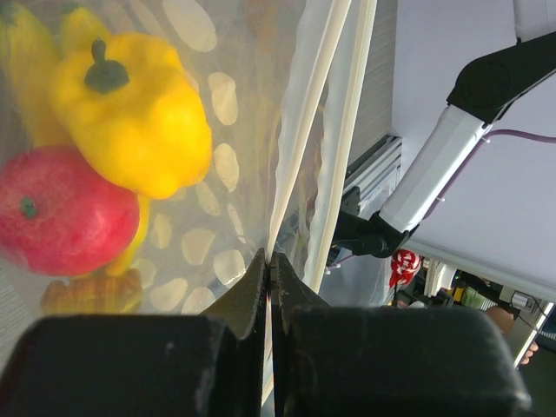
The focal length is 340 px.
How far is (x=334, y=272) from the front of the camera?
2.350ft

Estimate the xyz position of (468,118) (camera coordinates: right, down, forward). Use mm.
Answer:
(234, -113, 417)

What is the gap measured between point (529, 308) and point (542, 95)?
628mm

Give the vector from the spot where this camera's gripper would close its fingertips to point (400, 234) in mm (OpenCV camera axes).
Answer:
(193, 20, 380)

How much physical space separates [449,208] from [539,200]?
0.18m

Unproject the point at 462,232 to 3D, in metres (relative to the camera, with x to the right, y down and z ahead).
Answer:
(0.444, 0.053, 0.819)

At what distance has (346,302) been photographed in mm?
825

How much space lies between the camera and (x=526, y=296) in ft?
3.01

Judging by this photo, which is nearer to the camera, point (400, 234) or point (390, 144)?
point (400, 234)

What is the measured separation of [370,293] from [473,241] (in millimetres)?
295

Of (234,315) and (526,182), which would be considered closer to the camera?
(234,315)

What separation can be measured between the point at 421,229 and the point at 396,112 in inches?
12.49

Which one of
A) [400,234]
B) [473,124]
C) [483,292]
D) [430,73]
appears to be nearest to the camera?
[473,124]

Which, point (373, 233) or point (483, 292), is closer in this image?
point (373, 233)

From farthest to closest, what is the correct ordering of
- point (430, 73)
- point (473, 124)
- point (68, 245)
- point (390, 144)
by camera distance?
point (390, 144), point (430, 73), point (473, 124), point (68, 245)

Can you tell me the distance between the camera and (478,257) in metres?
0.83

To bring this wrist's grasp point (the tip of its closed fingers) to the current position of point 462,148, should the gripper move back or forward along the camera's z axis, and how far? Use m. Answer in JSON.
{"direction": "forward", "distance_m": 0.286}

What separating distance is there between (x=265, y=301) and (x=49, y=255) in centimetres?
18.0

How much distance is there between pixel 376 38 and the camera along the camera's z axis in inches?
23.06

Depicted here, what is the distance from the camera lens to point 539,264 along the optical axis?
29.24 inches

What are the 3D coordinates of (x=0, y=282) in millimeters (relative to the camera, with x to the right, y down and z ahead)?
(-215, 56, 260)

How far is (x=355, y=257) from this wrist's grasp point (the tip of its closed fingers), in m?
0.67

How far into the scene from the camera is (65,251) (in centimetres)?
20.8

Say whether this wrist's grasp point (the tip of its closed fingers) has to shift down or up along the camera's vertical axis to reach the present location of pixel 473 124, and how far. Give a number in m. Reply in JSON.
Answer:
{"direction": "up", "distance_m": 0.124}

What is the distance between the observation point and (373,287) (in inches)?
37.33

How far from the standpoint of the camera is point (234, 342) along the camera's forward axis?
0.143ft

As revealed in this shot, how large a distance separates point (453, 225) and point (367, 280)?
249 mm
